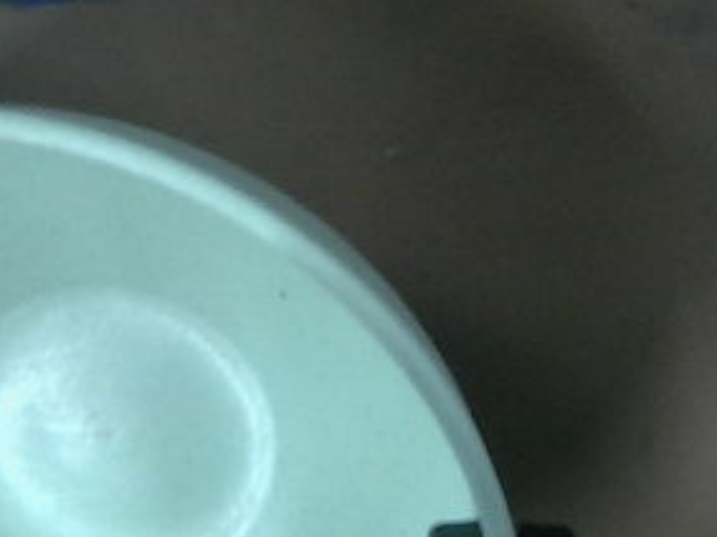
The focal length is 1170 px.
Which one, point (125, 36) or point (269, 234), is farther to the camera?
point (125, 36)

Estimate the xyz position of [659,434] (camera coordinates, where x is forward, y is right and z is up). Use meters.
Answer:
(0.221, 0.057, -0.031)

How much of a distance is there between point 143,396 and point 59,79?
0.056 m

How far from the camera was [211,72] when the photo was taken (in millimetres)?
201

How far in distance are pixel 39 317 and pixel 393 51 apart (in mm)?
74

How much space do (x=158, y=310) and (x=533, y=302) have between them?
2.64 inches

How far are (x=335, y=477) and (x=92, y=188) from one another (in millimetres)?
61

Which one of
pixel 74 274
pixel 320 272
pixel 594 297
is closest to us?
pixel 320 272

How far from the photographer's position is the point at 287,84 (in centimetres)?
20.1

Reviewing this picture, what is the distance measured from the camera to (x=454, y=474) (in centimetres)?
16.5

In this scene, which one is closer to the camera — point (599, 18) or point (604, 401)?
point (599, 18)

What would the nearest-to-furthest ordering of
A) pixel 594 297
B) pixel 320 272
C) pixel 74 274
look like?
pixel 320 272, pixel 74 274, pixel 594 297

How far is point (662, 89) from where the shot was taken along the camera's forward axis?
7.83 inches

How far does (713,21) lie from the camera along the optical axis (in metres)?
0.195

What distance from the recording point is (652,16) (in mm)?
195

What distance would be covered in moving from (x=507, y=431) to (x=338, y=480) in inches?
1.76

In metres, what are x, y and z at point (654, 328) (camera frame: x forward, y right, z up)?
(0.214, 0.054, -0.011)

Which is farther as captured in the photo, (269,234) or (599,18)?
(599,18)

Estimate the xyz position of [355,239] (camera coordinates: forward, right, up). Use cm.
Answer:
(21.0, 0.0, 0.5)

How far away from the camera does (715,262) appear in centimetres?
20.9

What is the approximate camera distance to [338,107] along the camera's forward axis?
202 mm

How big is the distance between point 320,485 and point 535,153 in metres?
0.067

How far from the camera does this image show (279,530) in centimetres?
20.2
